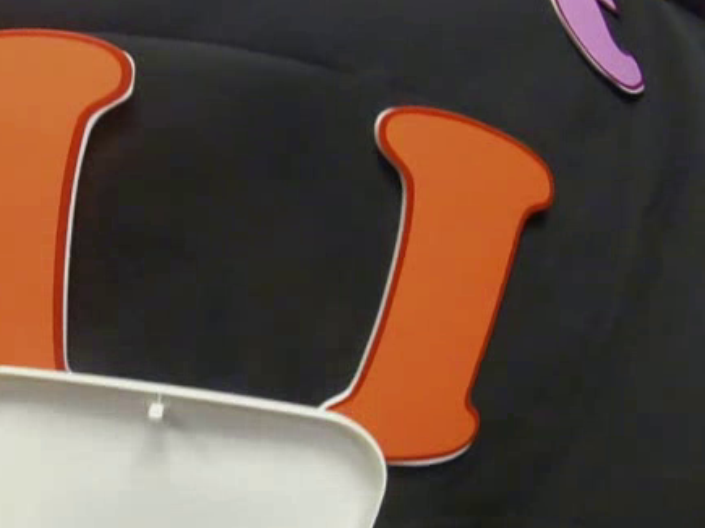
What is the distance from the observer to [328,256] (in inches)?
13.64

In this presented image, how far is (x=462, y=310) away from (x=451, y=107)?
6.62 inches

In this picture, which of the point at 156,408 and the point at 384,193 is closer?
the point at 156,408

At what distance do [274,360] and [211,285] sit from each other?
0.236 feet

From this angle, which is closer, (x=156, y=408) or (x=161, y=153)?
(x=156, y=408)

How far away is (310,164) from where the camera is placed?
33.5cm

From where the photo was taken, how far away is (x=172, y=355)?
31.1 cm

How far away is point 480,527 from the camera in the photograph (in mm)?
463

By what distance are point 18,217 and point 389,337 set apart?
26.1cm

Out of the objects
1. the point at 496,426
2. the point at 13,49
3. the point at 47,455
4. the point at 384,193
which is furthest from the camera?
the point at 496,426

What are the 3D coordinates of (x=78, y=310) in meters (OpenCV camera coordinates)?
(-0.164, 0.029, 0.281)

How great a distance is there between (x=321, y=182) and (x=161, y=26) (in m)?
0.150

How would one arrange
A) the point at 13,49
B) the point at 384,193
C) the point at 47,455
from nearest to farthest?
1. the point at 47,455
2. the point at 13,49
3. the point at 384,193

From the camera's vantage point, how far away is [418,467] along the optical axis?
412mm

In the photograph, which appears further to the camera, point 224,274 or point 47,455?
point 224,274

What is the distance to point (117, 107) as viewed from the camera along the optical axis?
0.279 m

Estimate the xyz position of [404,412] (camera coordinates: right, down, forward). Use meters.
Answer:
(0.045, 0.122, 0.391)

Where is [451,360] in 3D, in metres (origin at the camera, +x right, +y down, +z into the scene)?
(0.080, 0.077, 0.401)

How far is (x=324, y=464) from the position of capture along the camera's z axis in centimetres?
18.4

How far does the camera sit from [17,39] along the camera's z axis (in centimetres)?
24.8

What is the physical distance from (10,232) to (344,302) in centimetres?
21.9

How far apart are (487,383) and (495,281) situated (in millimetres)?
93

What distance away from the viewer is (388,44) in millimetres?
356
